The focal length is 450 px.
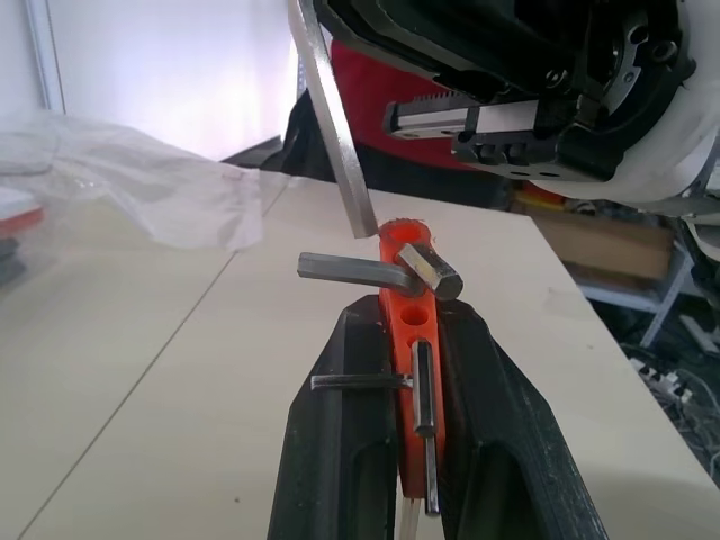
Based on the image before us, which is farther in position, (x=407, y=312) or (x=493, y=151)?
(x=493, y=151)

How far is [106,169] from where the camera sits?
0.483 metres

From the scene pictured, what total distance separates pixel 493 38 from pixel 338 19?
1.25 inches

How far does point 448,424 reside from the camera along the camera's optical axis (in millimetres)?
64

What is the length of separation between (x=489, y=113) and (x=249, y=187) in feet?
1.689

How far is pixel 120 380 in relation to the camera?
0.278 meters

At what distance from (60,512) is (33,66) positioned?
0.928m

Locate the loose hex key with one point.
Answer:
[334, 126]

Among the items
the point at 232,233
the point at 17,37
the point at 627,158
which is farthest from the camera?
the point at 17,37

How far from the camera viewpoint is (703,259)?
20.8 cm

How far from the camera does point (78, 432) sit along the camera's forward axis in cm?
24.2

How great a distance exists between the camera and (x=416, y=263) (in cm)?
7.6

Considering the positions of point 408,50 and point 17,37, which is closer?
point 408,50

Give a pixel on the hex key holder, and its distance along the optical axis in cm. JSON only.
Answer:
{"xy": [408, 306], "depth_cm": 7.6}

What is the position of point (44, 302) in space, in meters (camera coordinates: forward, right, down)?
(0.334, -0.240, 0.022)

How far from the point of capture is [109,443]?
0.239 meters

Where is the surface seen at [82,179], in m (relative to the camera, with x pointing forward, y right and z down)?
(0.420, -0.266, -0.090)

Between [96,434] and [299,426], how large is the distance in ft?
0.776

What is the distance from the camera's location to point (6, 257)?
1.146 ft
